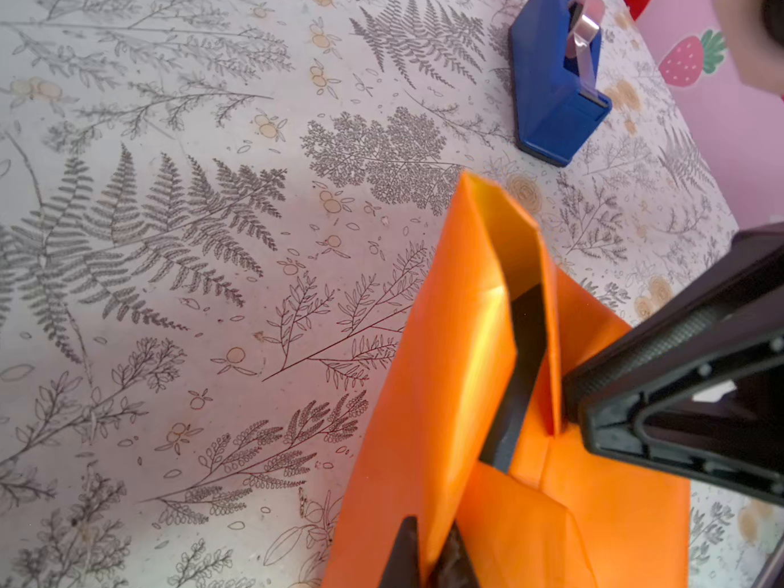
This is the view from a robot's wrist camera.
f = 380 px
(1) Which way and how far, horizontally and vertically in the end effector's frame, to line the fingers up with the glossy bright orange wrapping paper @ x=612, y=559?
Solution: 5.1 cm right, then 2.0 cm down
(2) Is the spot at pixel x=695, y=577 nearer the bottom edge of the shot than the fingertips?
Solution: yes
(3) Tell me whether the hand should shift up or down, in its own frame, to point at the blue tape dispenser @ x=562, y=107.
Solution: up
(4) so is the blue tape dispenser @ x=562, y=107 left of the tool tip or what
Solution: no
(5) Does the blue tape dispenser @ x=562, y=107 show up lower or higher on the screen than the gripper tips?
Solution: higher
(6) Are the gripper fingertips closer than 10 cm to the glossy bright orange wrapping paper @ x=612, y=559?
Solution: yes
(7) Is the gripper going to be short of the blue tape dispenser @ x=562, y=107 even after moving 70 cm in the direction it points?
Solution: no
